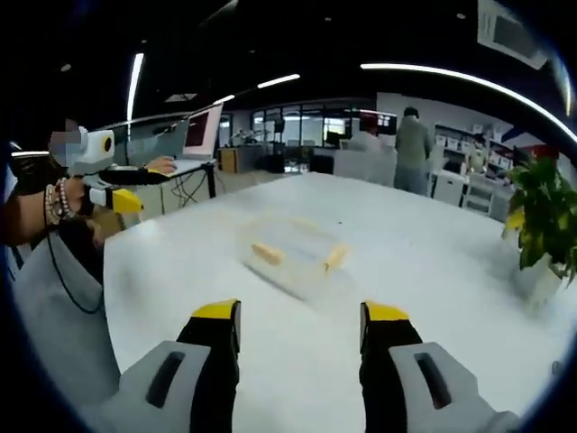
The distance from the camera to the spot at pixel (401, 179) is 2.10 m.
Straight-line distance, the spot at pixel (361, 69) to the spot at pixel (382, 288): 5.39 m.
The spot at pixel (361, 69) is at a depth of 3.59 m.
Along the camera's viewing axis, the spot at pixel (351, 164) is 1.35 m out.
Taking depth into account, the spot at pixel (240, 128) and the spot at pixel (401, 179) are 5.38 m apart.
The spot at pixel (354, 374) lies at roughly 0.16 m from the camera.
